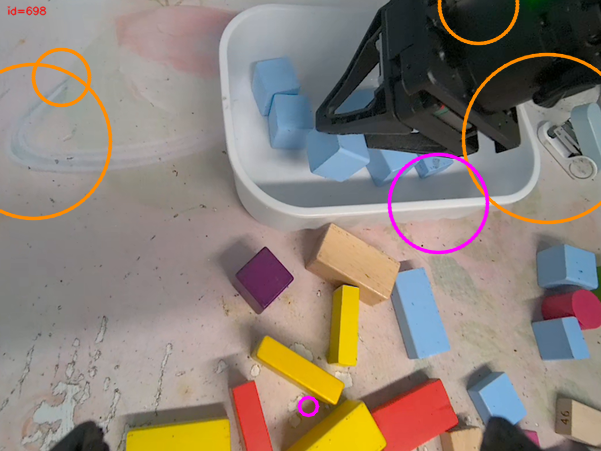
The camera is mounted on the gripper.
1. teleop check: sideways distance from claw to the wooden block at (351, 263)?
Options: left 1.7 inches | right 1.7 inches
right 1.7 inches
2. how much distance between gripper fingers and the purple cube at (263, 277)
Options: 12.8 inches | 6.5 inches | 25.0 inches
6.5 inches
